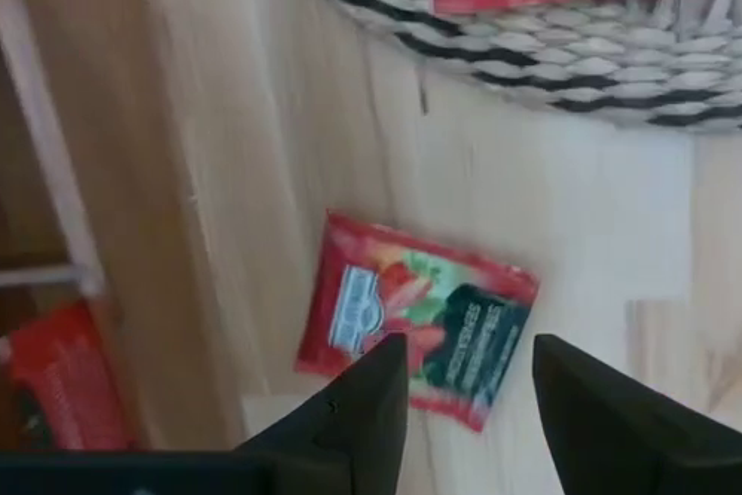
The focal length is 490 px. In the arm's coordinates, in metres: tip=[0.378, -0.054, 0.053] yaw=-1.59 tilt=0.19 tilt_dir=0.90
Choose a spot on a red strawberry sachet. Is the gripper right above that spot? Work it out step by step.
Red strawberry sachet: pixel (412, 287)
Going straight down, the gripper lands at: (486, 284)
Gap right in the image ~ -0.025 m
Gap up in the image ~ -0.002 m
Image right, in the arm's axes = (cos(yaw), sin(yaw)) = (cos(-1.59), sin(-1.59)) = (-0.019, -1.000)
Image up, in the arm's axes = (-sin(yaw), cos(yaw)) = (1.000, -0.019)
Move = gap right * image right + gap up * image up = -0.025 * (-0.019, -1.000) + (-0.002) * (1.000, -0.019) = (-0.002, 0.025) m
Target = tip + move = (0.378, -0.054) + (-0.002, 0.025) = (0.376, -0.029) m
Distance to move = sqrt((-0.002)**2 + 0.025**2) = 0.025 m
Lined up (within 0.02 m)? 0.025 >= 0.02, so no
